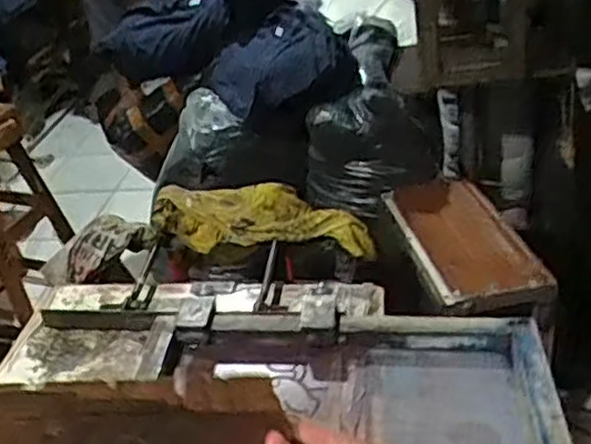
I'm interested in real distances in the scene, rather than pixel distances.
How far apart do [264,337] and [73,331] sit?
0.328 metres

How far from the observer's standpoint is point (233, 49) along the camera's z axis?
2.008m

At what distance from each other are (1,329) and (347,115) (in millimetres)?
1505

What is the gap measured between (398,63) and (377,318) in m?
1.131

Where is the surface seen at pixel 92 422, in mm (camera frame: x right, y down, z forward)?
(-104, 103, 361)

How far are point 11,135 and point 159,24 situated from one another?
2.055 ft

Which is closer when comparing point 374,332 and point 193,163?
point 374,332

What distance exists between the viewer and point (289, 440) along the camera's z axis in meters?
0.449

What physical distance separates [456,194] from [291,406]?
0.879 m

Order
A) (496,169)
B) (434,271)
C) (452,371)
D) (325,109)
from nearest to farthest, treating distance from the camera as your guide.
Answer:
1. (452,371)
2. (434,271)
3. (325,109)
4. (496,169)

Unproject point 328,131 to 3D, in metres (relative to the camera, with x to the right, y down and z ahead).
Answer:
(0.086, -0.236, 1.858)

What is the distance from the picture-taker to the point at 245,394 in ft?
1.468

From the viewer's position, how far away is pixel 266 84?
1748 millimetres

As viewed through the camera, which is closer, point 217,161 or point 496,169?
point 217,161

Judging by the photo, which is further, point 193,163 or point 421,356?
point 193,163

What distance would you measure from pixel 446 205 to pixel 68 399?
1.397 metres

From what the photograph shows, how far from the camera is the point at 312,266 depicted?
132.3cm

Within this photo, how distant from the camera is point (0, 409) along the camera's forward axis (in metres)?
0.331

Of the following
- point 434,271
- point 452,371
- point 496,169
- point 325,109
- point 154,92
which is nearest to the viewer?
point 452,371

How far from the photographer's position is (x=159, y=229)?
51.99 inches

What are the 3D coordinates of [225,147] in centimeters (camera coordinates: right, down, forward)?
(-18.8, -20.1, 190.2)

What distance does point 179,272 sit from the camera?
4.935ft

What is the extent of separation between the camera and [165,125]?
2372 mm
